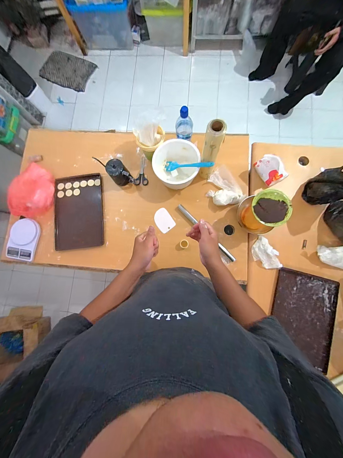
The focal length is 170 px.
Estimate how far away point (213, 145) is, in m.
0.641
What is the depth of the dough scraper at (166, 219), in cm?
81.0
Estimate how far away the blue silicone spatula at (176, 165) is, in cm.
75.3
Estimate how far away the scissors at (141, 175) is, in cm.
85.4
